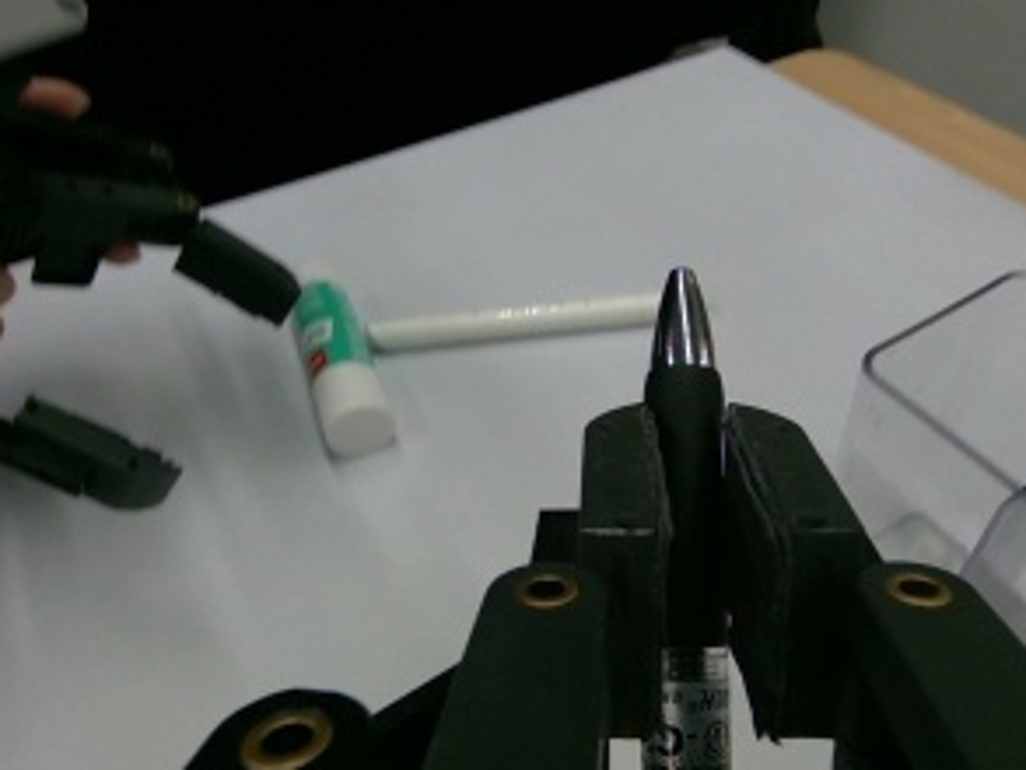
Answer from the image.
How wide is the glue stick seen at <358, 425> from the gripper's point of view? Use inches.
1.0 in

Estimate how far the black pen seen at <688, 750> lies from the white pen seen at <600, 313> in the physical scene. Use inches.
10.1 in

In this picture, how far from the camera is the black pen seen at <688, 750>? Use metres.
0.085 m

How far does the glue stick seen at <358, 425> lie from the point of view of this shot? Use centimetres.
27.8 cm

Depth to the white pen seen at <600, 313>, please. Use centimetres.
32.6 cm

